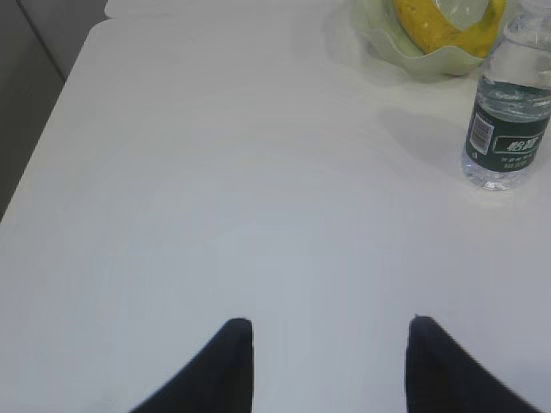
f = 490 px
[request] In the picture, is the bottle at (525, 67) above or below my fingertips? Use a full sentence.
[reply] The bottle at (525, 67) appears above the fingertips in the picture.
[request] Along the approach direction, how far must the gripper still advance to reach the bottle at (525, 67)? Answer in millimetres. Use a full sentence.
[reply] The remaining forward travel before the fingers are even with the bottle at (525, 67) is 258mm.
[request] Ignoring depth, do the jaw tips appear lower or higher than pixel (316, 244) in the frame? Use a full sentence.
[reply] In the frame, the jaw tips appear lower than pixel (316, 244).
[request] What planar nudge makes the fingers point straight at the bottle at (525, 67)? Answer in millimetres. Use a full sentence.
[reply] The alignment correction needed for the bottle at (525, 67) in the tool frame is 138mm to the right and 51mm up.
